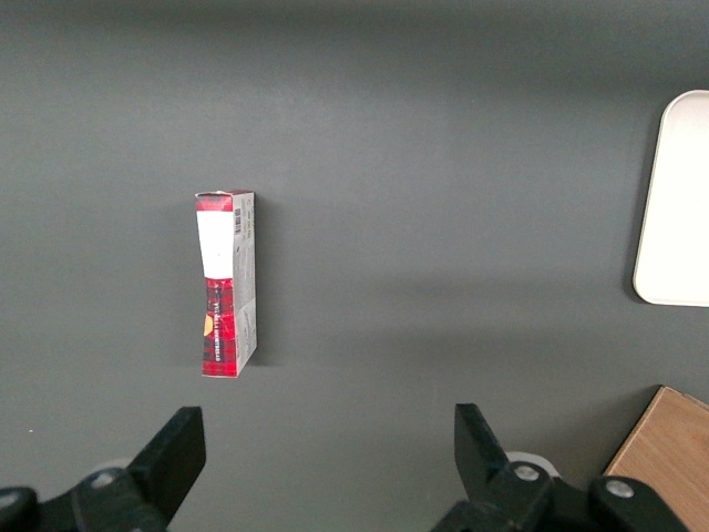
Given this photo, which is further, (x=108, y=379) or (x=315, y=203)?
(x=108, y=379)

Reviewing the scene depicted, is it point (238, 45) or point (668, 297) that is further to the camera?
point (668, 297)

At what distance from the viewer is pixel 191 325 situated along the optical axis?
567 millimetres

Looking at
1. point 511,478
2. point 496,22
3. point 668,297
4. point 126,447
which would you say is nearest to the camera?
point 511,478

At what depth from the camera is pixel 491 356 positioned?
576 millimetres

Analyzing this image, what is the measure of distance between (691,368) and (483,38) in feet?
1.689

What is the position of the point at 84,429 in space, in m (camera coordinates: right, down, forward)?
(-0.381, 0.220, 0.596)

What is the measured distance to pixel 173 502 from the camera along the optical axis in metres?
0.118

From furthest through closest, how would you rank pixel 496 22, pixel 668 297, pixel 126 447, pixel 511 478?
pixel 126 447 → pixel 668 297 → pixel 496 22 → pixel 511 478

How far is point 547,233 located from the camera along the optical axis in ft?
1.778

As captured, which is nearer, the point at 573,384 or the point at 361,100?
the point at 361,100

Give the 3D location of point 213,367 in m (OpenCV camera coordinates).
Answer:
(-0.162, 0.107, 0.481)

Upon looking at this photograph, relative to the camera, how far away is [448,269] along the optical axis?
21.74 inches

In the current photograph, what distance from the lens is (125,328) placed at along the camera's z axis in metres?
0.566

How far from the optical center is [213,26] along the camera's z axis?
0.494 m

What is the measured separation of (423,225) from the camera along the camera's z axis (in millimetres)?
540

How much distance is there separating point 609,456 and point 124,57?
2.699 feet

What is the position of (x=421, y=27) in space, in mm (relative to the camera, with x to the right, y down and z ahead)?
(74, -282, 493)

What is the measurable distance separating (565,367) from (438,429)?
193 millimetres

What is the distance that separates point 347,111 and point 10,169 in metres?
0.420

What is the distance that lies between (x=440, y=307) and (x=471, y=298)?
0.042 metres

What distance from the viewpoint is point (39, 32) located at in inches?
19.41

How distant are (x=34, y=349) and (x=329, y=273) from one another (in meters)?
0.409
